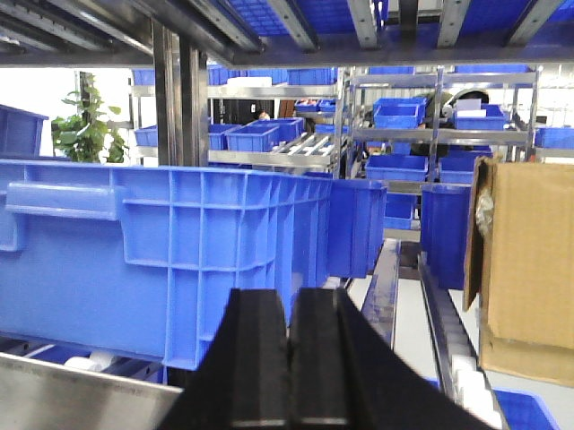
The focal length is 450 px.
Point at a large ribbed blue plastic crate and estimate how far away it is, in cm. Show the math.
Position in the image: (124, 259)
Edges: (158, 360), (166, 166)
Apparent span = √((166 − 158)² + (360 − 166)²) = 194 px
True span ≈ 15.9 cm
Distance from the camera = focal length × true span ÷ apparent span = 450 × 15.9 ÷ 194 = 36.9 cm
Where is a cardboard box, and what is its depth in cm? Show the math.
Position in the image: (518, 268)
Edges: (519, 163), (519, 374)
Apparent span = 374 − 163 = 211 px
True span ≈ 18.8 cm
Distance from the camera = focal length × true span ÷ apparent span = 450 × 18.8 ÷ 211 = 40.1 cm
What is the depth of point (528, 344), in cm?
39.6
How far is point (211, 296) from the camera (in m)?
0.35
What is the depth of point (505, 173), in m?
0.40
